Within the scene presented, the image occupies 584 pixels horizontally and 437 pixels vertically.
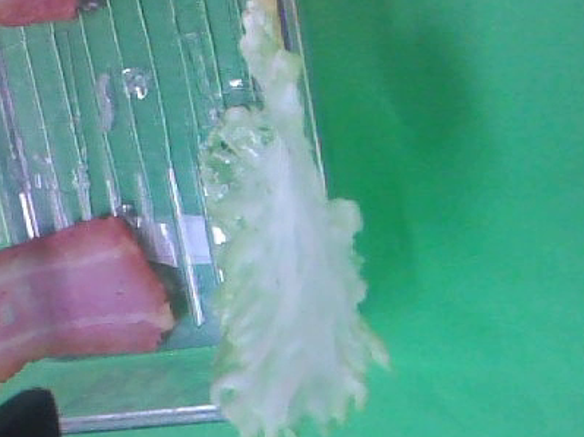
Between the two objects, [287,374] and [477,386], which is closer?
[287,374]

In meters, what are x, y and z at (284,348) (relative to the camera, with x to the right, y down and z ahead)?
(-0.002, 0.033, 0.184)

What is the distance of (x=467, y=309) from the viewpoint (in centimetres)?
23.8

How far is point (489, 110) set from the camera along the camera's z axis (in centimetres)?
22.8

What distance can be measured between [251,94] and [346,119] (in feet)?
0.107

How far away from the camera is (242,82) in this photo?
24.3 centimetres

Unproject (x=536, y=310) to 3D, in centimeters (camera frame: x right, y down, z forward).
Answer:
(7.9, 3.0, 23.3)

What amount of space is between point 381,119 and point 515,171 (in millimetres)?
46

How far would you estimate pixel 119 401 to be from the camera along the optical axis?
0.227 m

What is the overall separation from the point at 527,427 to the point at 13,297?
18.0cm

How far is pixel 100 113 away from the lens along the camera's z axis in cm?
25.6

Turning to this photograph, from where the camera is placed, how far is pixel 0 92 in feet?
0.862

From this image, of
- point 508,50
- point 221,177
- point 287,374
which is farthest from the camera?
point 221,177

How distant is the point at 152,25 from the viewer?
248 millimetres

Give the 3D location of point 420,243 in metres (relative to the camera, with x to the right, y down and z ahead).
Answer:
(0.042, 0.008, 0.238)

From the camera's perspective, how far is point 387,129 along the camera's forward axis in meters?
0.236

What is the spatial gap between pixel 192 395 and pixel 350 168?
0.088 meters

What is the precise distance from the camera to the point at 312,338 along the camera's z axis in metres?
0.172

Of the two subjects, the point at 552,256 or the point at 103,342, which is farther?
the point at 103,342

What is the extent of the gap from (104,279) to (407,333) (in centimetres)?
10.6

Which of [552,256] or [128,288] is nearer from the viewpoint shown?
[552,256]

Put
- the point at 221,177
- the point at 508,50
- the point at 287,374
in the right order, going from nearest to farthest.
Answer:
the point at 287,374 → the point at 508,50 → the point at 221,177

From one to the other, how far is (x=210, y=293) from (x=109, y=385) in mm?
44
